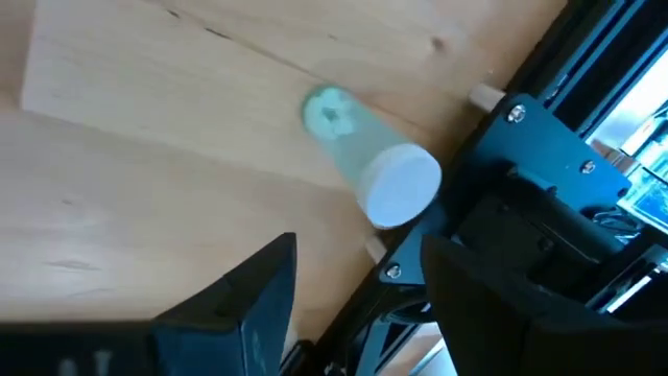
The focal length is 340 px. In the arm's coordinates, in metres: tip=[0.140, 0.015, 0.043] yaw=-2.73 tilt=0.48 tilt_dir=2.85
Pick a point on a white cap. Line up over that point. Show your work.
White cap: pixel (401, 188)
Where the gripper would land: (306, 149)
Gap right in the picture ≈ 0.011 m
Gap up in the picture ≈ 0.019 m (measured parallel to the ground, though from here the point appears below the landing spot)
Picture right, in the arm's axes = (cos(yaw), sin(yaw)) = (cos(-2.73), sin(-2.73)) = (-0.916, -0.400)
Picture up, in the arm's axes = (-sin(yaw), cos(yaw)) = (0.400, -0.916)
Move = gap right * picture right + gap up * picture up = 0.011 * (-0.916, -0.400) + 0.019 * (0.400, -0.916) = (-0.002, -0.022) m
New position = tip + move = (0.140, 0.015) + (-0.002, -0.022) = (0.138, -0.007) m
Length of the move = sqrt((-0.002)^2 + (-0.022)^2) = 0.022 m
Lined up before the move (within 0.02 m)? 0.022 >= 0.02, so no
